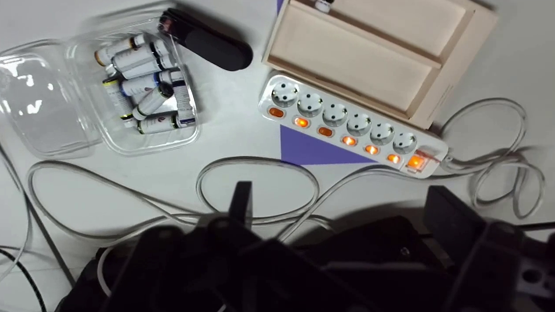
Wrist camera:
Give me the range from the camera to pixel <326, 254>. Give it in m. That's 0.593 m.
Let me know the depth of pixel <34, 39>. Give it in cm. 47.4 cm.
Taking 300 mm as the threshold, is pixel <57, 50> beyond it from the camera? yes
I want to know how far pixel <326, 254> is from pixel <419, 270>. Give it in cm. About 52.1 cm, straight-line.
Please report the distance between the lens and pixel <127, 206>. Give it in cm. 61.0 cm or so.
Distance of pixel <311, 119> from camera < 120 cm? yes
